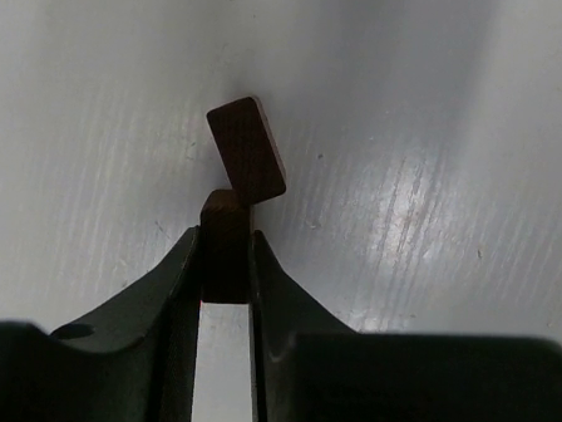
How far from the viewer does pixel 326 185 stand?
6.67 inches

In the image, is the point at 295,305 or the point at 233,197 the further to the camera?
the point at 233,197

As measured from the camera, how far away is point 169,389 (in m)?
0.084

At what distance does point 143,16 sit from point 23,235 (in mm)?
90

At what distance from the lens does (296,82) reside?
0.161m

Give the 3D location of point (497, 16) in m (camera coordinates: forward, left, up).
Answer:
(0.156, -0.068, 0.062)

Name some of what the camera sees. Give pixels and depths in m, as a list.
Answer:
- small dark brown block [223, 249]: 0.146 m

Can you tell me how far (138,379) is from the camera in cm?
6.1

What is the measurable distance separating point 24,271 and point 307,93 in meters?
0.122

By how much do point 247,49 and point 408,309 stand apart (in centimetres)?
10.6

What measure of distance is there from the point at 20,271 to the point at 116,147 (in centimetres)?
6.1

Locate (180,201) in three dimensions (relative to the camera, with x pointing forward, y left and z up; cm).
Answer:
(17.1, 3.6, 0.3)

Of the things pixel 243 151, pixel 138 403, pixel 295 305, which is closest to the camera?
pixel 138 403

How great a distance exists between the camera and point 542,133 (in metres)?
0.165

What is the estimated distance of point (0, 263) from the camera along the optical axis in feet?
0.580

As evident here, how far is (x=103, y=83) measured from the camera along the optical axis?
0.161 meters

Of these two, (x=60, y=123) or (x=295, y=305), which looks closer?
(x=295, y=305)

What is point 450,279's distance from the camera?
0.177m
